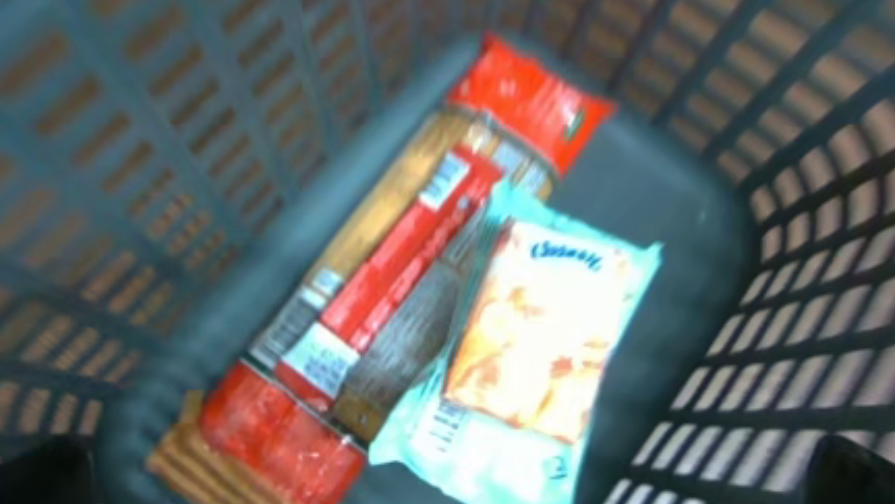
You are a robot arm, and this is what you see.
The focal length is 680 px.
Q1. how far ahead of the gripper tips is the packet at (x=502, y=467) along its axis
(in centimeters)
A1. 11.9 centimeters.

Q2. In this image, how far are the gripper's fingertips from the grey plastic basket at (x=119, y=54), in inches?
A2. 7.1 inches.

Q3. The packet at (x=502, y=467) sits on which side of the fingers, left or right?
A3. Right.

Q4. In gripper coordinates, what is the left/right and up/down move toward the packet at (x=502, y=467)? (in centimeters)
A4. 2.5 centimeters to the right and 11.9 centimeters down.

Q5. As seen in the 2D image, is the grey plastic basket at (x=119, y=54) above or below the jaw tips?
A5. Above.

